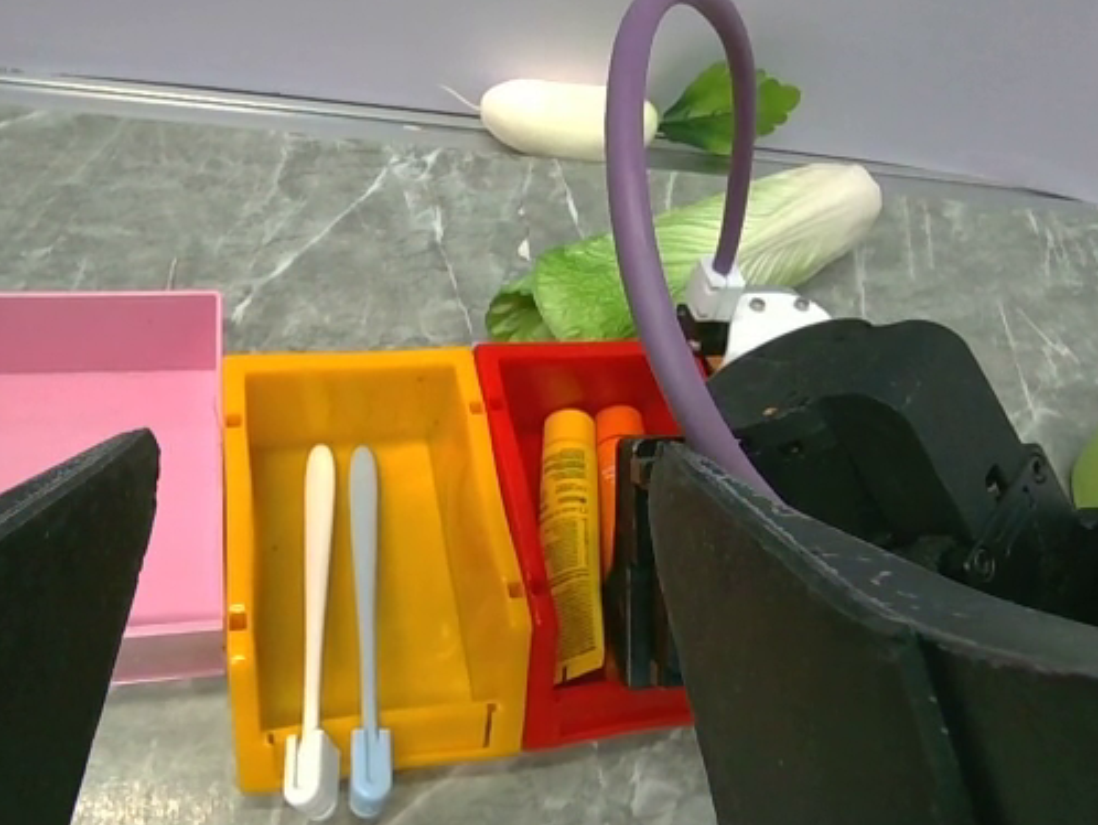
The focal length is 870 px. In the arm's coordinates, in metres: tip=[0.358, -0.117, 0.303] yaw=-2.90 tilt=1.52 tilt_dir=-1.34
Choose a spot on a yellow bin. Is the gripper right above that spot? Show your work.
Yellow bin: pixel (450, 605)
Going straight down, the gripper lands at: (301, 753)
Gap right in the image ≈ 0.069 m
Gap up in the image ≈ 0.083 m
Image right, in the arm's axes = (cos(yaw), sin(yaw)) = (cos(-2.90), sin(-2.90)) = (-0.971, -0.239)
Image up, in the arm's axes = (-sin(yaw), cos(yaw)) = (0.239, -0.971)
Move = gap right × image right + gap up × image up = 0.069 × (-0.971, -0.239) + 0.083 × (0.239, -0.971) = (-0.047, -0.097) m
Goal = tip + move = (0.358, -0.117) + (-0.047, -0.097) = (0.311, -0.214) m
Length of the move = √((-0.047)² + (-0.097)²) = 0.108 m
Lined up (within 0.02 m)? 0.108 ≥ 0.02, so no
